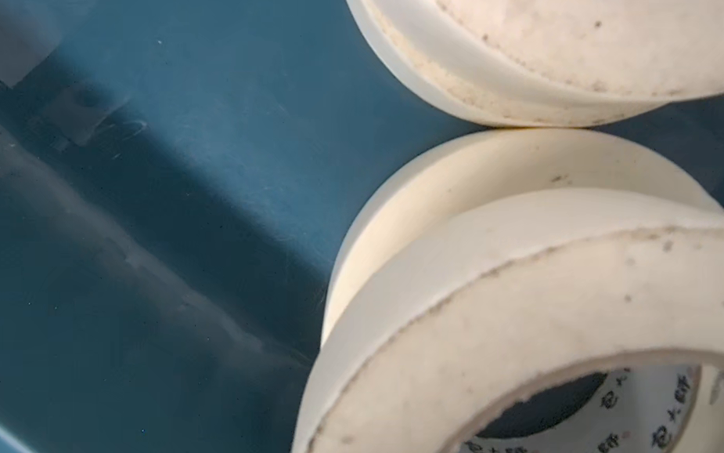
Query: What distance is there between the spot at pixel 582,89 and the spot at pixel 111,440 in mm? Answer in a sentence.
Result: They're about 119 mm apart.
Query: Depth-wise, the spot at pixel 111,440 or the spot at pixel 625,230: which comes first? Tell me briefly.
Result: The spot at pixel 625,230, by the look of it.
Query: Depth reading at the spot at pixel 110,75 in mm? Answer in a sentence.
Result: It's 163 mm away.
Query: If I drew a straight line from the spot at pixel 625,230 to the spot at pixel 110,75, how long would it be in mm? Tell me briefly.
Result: 153 mm
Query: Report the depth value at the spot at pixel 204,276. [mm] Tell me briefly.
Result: Somewhere near 173 mm.
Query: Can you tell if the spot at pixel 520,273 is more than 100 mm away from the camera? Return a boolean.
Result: False
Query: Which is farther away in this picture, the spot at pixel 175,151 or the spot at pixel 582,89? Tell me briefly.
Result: Probably the spot at pixel 175,151.
